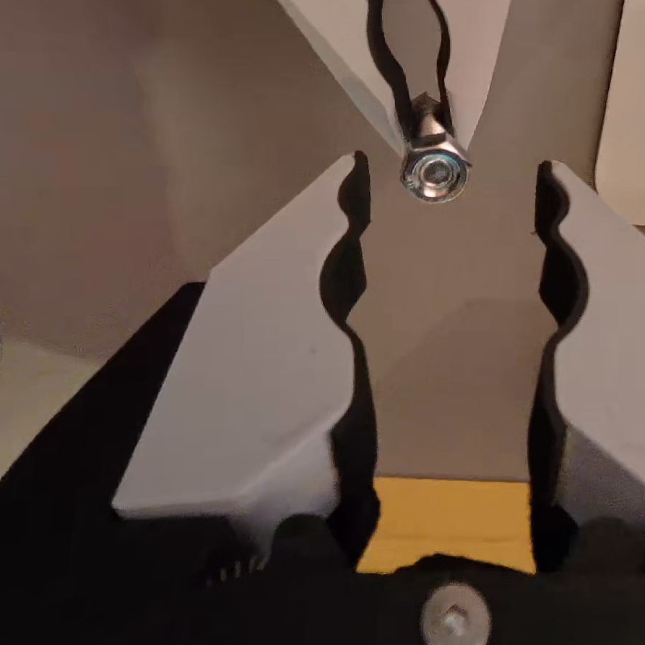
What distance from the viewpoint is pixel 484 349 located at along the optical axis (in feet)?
1.069

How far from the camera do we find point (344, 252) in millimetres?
103

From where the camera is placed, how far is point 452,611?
5.6cm

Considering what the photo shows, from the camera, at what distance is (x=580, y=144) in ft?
0.869

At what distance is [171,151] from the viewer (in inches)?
11.50

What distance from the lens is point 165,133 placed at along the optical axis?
28.8 cm
